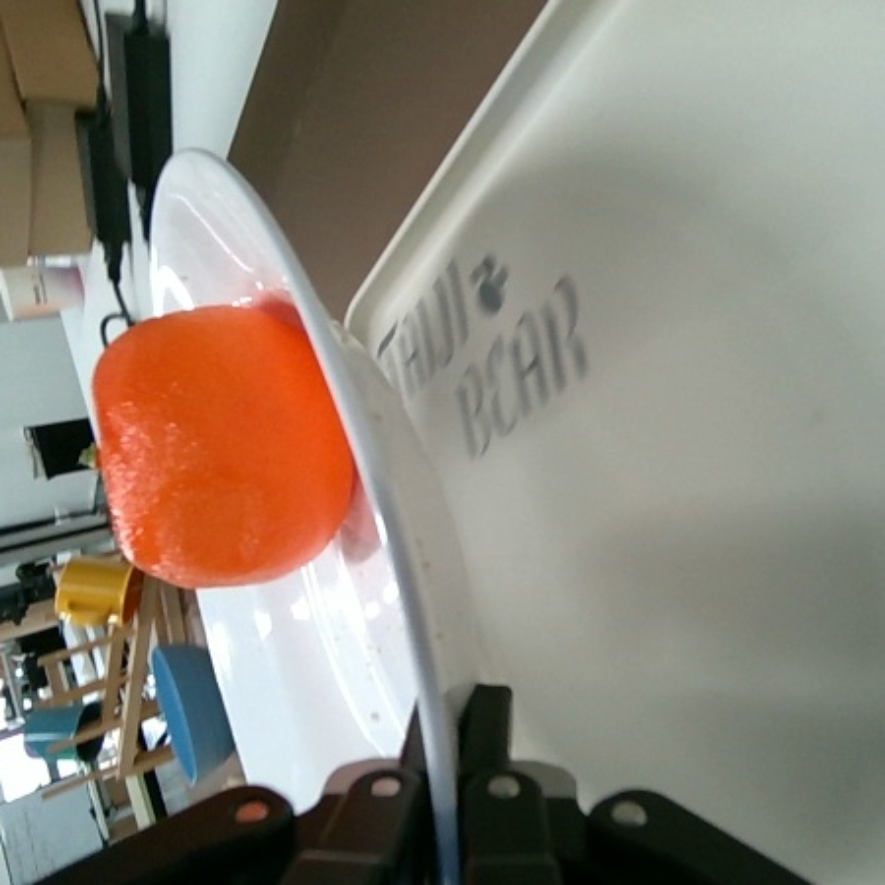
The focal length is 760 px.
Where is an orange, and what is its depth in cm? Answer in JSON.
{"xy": [227, 467], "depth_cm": 16.7}
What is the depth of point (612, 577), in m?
0.24
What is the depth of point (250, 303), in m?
0.21
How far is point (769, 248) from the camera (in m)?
0.17
